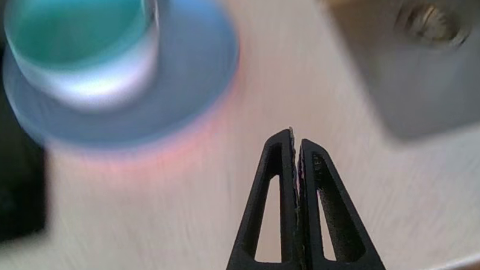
Check the length of the drain strainer at (x=431, y=23). Round it.
~0.11 metres
Do you think the grey-blue plate at (x=198, y=35) or the drain strainer at (x=431, y=23) is closer to the camera?
the grey-blue plate
